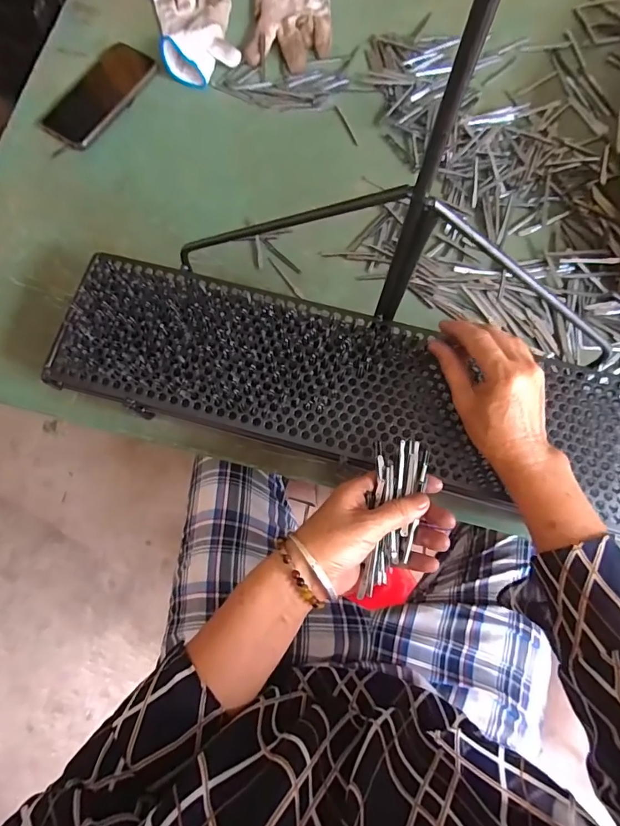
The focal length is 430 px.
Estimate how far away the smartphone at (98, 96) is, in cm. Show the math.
Edge pixels: (141, 52), (58, 140)
Physical size parallel to the image plane ≈ 16.0 cm
Size in pixels = √((141 − 58)² + (140 − 52)²) = 121 px
Distance = focal length × physical size ÷ size in pixels = 430 × 16.0 ÷ 121 = 56.9 cm
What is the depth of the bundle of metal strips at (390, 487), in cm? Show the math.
Edge pixels: (404, 438), (381, 587)
Physical size parallel to the image plane ≈ 12.5 cm
Size in pixels = √((404 − 381)² + (587 − 438)²) = 151 px
Distance = focal length × physical size ÷ size in pixels = 430 × 12.5 ÷ 151 = 35.6 cm
